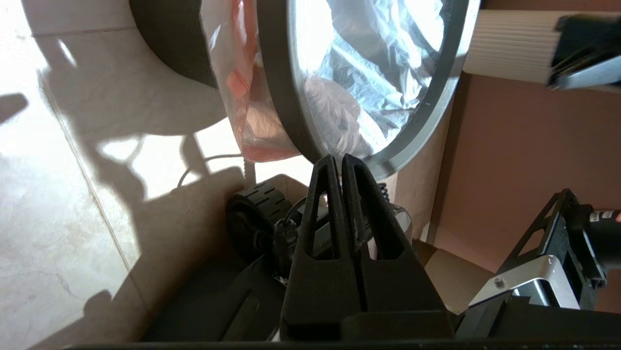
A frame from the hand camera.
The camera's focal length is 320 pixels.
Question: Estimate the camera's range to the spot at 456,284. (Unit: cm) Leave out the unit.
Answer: 109.8

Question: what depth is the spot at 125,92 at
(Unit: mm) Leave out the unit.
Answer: 365

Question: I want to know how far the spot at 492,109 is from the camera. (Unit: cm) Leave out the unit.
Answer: 101.2

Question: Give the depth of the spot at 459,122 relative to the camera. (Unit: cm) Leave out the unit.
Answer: 109.4

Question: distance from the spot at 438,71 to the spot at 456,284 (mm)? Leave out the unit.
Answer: 1000

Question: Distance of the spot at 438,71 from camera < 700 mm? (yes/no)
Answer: yes

